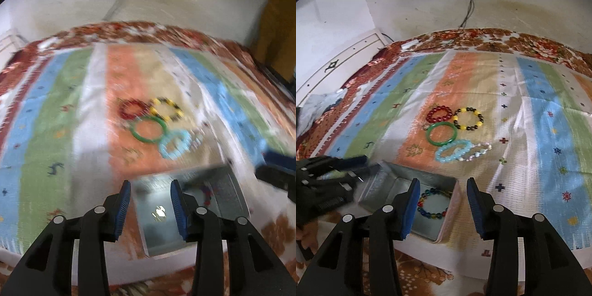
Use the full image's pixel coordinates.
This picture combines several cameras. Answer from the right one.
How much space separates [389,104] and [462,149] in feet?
1.037

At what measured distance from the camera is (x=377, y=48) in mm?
937

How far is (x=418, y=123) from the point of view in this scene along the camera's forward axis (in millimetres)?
361

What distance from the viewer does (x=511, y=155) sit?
0.843 feet

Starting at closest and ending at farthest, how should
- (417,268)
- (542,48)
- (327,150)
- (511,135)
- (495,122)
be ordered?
(417,268) → (511,135) → (495,122) → (327,150) → (542,48)

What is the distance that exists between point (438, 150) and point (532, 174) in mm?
199

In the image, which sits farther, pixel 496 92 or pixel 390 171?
pixel 496 92

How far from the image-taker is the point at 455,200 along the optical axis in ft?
0.574

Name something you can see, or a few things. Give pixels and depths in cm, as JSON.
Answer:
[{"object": "shiny metal tin", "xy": [446, 182], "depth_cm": 20.1}]

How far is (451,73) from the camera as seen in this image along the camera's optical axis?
0.500 meters

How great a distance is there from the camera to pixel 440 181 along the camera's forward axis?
0.206 metres

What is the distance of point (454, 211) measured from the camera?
180 millimetres

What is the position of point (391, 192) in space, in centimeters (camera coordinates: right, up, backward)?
(-10.3, -8.7, -25.4)

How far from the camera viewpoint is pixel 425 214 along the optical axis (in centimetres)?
22.3

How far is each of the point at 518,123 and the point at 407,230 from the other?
0.325m

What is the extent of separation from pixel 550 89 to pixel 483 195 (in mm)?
506

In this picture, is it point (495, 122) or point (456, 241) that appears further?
point (495, 122)

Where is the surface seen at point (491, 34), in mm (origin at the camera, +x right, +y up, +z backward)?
(326, 783, -684)
